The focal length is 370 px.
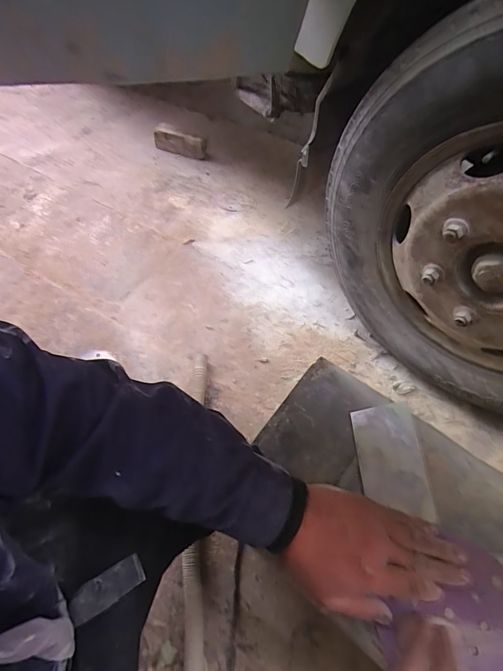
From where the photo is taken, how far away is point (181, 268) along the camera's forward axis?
110.5 centimetres

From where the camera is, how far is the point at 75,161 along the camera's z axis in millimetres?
1535

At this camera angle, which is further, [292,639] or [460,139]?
[292,639]

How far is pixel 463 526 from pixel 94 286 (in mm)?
1042

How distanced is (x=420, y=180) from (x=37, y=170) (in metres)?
1.486

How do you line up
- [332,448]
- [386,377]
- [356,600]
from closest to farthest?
[356,600] < [332,448] < [386,377]

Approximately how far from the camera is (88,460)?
0.299 m

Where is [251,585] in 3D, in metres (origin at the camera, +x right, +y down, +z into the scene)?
(0.001, 0.468, 0.694)

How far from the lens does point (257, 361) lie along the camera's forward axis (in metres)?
0.938

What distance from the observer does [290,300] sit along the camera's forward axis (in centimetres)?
102.9

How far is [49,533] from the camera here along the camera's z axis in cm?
42.2

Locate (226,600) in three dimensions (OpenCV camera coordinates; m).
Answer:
(-0.046, 0.489, 0.684)

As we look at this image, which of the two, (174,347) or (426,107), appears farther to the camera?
(174,347)

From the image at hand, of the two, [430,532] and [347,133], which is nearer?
[430,532]

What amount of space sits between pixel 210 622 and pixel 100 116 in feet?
6.895

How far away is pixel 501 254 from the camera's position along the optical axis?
22.42 inches

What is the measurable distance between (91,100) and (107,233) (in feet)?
3.968

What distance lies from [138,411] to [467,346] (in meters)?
0.657

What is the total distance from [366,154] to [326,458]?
20.32 inches

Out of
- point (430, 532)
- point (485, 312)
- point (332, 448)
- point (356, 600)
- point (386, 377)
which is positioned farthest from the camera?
point (386, 377)

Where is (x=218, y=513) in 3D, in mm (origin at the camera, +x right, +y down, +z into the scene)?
(-31, 164, 343)

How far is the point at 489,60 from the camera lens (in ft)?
1.496

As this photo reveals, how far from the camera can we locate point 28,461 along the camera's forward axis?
10.08 inches
